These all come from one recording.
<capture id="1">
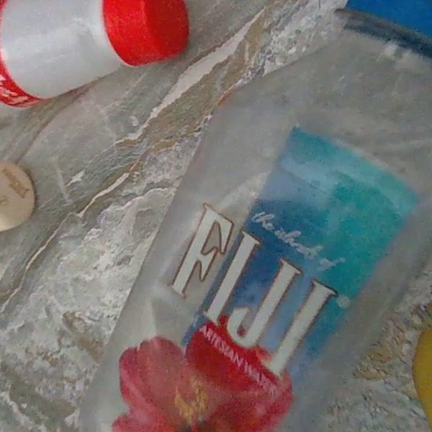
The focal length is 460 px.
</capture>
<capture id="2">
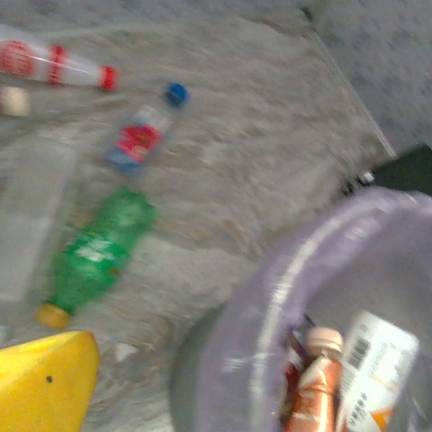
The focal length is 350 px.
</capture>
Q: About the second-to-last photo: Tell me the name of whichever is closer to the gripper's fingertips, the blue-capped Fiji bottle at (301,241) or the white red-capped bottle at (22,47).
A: blue-capped Fiji bottle
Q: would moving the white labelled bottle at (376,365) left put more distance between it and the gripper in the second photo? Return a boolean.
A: False
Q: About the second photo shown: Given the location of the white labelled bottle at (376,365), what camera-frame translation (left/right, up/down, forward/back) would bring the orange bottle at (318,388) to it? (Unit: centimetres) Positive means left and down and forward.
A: -5.5, -1.1, +2.0
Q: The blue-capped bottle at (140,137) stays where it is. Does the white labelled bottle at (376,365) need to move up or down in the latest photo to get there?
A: up
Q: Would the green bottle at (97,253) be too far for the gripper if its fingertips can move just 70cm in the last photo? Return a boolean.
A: False
